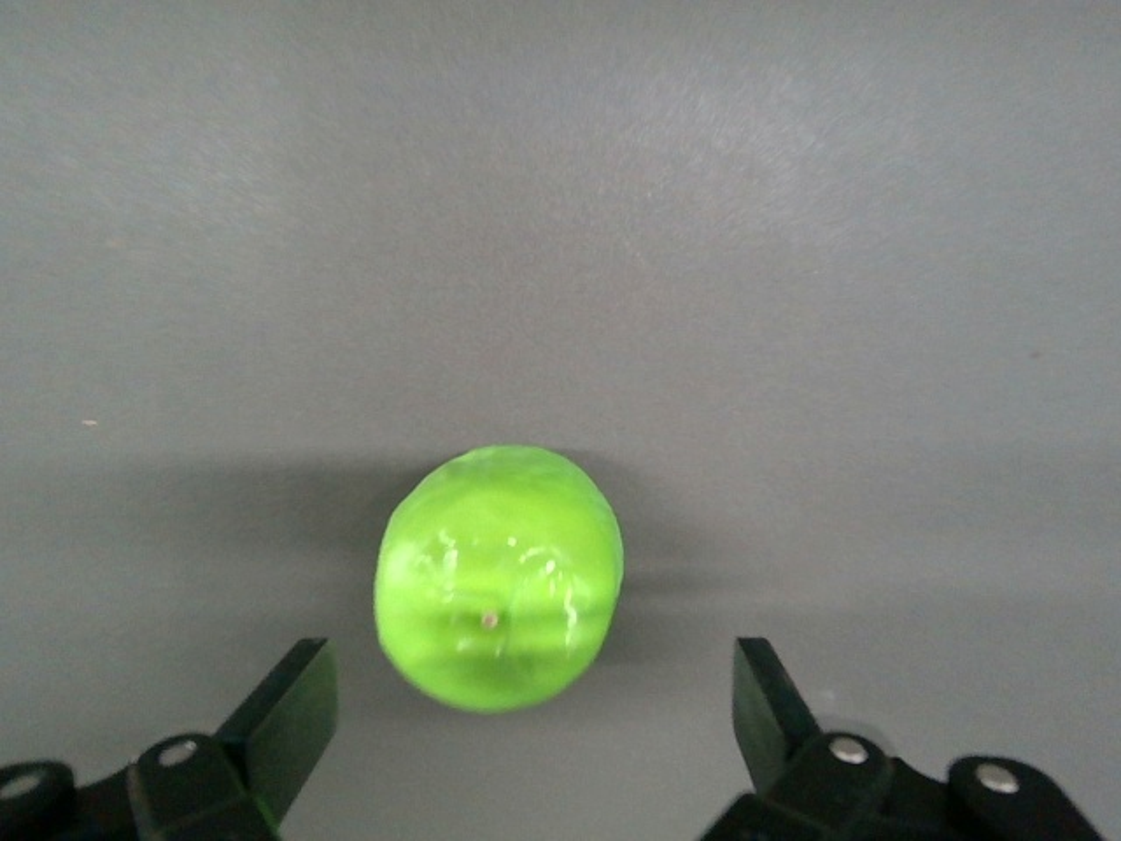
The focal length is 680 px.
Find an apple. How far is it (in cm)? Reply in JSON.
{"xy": [500, 559], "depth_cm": 16.2}
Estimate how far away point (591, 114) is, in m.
0.225
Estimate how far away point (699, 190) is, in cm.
22.9
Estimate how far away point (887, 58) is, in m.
0.224
